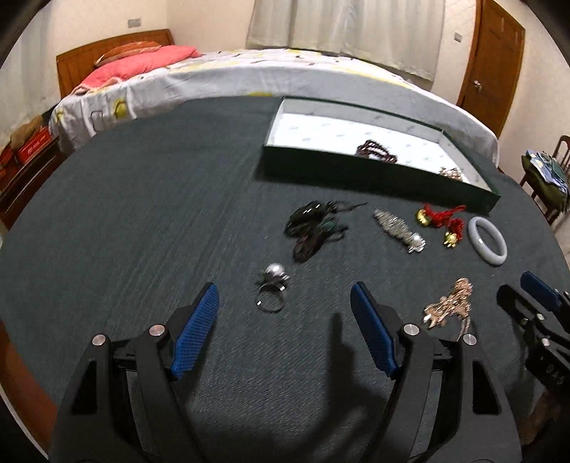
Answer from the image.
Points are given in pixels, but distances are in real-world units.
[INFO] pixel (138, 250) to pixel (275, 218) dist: 12 cm
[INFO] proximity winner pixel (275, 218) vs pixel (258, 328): pixel (258, 328)
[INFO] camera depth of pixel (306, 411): 9 cm
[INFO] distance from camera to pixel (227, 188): 20 cm
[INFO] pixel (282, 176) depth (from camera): 22 cm
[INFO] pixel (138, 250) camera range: 15 cm
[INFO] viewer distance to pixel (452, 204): 22 cm
